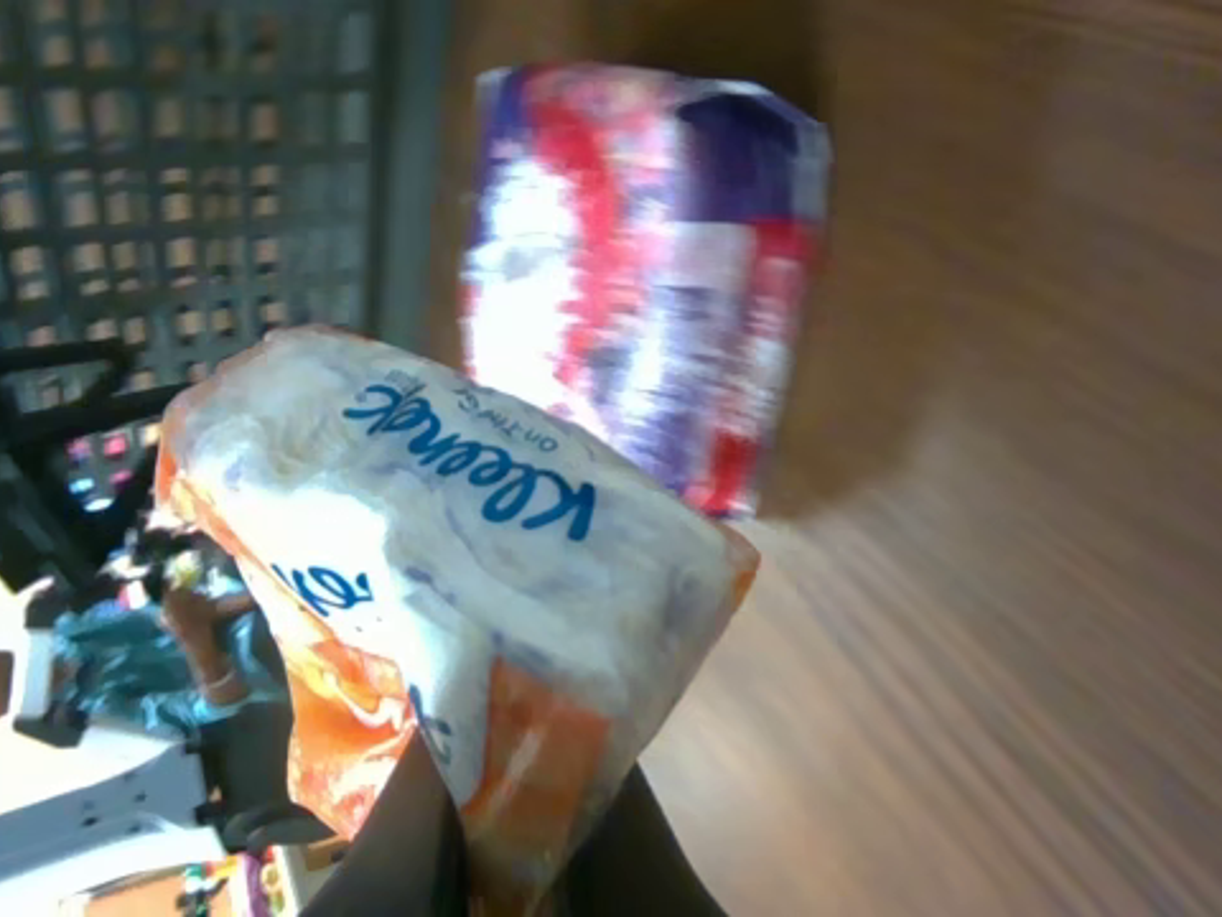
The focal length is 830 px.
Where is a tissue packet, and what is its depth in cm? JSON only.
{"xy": [655, 169], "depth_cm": 20.8}
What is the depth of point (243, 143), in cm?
41.9
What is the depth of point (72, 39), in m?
0.357
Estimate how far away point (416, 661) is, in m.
0.080
